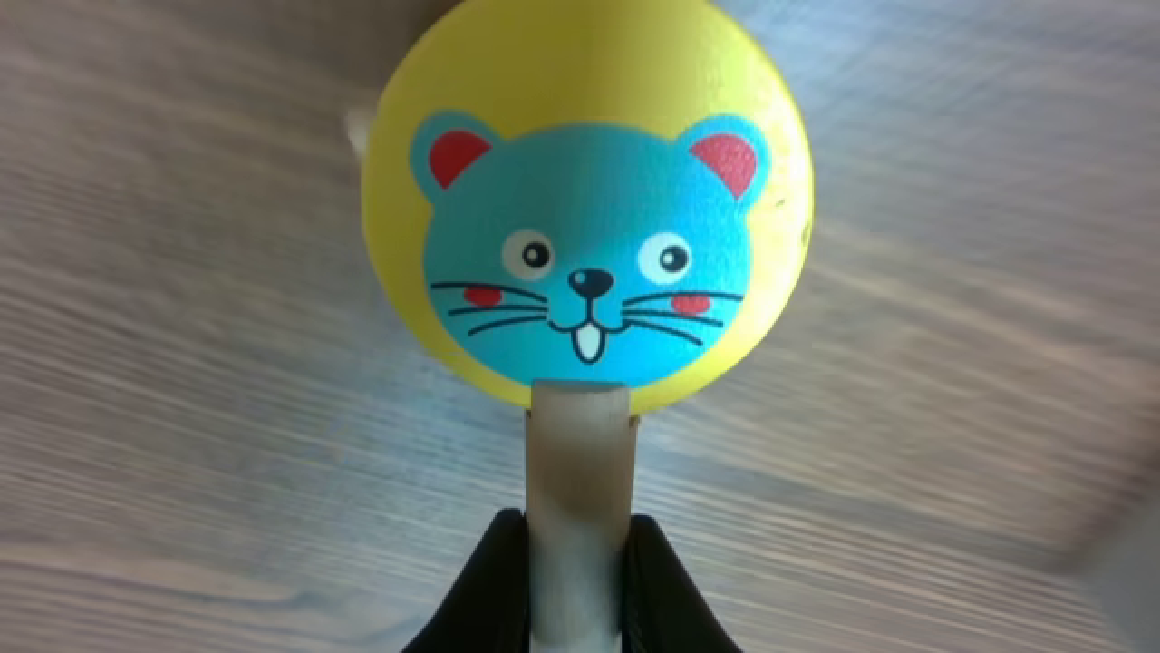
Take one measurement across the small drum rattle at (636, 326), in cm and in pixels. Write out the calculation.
True size ≈ 4.2 cm
Edges: (410, 326), (769, 326)
Size in pixels = 769 - 410 = 359 px
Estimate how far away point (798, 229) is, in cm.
6.4
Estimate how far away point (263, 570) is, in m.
0.189
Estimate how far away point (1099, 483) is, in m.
0.169
